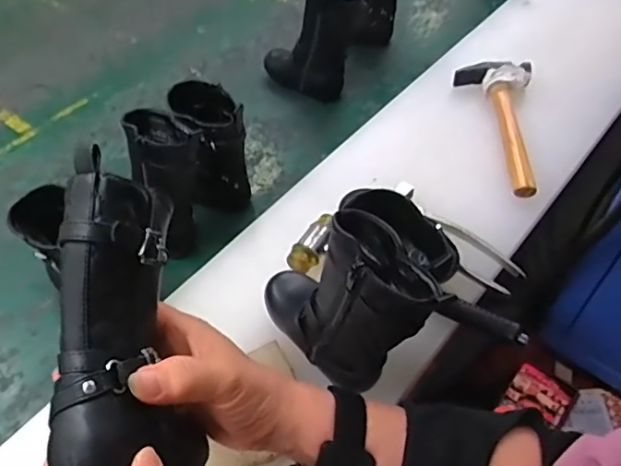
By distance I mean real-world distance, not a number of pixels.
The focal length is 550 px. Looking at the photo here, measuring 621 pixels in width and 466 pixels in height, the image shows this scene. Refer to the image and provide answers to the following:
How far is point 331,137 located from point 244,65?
0.247 m

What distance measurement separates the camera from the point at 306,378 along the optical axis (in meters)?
0.478

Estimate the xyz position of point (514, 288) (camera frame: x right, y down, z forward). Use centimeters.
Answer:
(25.8, 7.1, 70.6)

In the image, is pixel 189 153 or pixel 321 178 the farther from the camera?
pixel 321 178

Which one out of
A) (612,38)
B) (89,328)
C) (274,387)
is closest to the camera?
(89,328)

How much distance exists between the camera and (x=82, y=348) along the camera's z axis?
0.883 ft

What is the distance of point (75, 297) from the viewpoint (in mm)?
274

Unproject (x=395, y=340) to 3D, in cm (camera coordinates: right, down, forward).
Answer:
(6.1, 7.7, 39.3)

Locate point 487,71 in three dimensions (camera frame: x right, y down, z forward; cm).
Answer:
(23.9, -21.8, 76.6)

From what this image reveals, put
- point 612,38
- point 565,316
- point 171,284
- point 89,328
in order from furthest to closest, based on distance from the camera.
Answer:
point 612,38, point 565,316, point 171,284, point 89,328

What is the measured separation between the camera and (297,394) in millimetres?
344

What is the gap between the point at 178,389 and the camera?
283 mm

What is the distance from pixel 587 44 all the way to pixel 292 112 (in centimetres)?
44.0

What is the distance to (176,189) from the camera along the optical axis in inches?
22.59

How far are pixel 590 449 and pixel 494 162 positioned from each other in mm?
405

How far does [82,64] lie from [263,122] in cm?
36.7

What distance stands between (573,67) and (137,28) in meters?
0.746

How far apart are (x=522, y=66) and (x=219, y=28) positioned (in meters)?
0.538

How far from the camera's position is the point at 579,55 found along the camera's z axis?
85.2 cm

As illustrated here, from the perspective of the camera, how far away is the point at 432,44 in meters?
0.952

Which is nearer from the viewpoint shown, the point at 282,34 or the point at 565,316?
the point at 565,316

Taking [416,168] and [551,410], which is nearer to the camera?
[416,168]

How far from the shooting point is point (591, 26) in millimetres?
813
